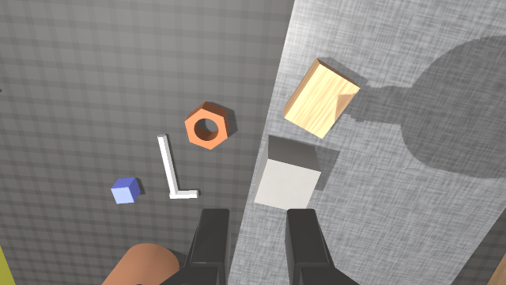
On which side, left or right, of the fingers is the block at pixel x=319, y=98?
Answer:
Right.
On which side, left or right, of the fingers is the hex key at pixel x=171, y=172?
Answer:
Left.
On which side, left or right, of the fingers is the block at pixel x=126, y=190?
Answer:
Left.
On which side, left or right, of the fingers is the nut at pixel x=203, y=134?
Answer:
Left.
